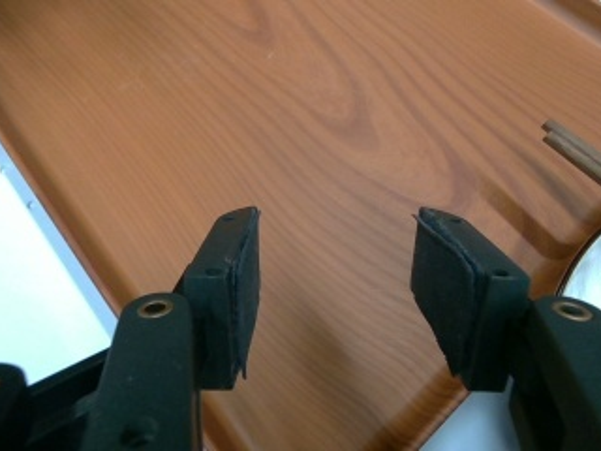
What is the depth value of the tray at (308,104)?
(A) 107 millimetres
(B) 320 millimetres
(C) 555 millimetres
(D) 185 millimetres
D
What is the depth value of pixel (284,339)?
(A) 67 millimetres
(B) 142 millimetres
B
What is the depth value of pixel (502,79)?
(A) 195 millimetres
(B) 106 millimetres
A
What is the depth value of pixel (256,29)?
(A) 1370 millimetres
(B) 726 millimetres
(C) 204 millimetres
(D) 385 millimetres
C
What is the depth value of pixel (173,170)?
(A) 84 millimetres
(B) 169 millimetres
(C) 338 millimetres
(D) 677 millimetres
B
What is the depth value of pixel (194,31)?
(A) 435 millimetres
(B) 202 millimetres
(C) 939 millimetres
B
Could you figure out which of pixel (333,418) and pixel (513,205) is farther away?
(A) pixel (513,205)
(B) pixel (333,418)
A
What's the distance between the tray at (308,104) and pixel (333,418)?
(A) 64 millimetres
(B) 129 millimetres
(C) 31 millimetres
B
